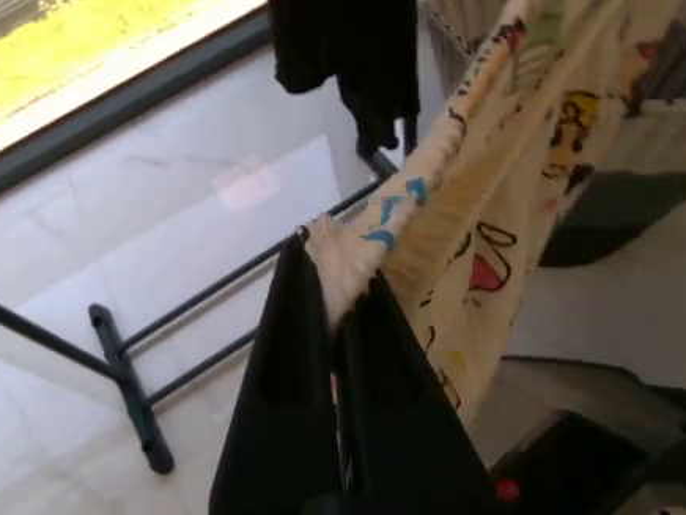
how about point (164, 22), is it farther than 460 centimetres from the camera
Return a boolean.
false
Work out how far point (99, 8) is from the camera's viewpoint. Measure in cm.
Roughly 222.3 centimetres.
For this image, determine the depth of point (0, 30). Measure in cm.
Depth: 208.1 centimetres.
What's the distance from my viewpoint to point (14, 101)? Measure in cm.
Its depth is about 224.5 centimetres.
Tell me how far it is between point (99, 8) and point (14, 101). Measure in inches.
My estimate is 23.5 inches.
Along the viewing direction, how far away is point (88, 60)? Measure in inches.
I'd say 91.1 inches.
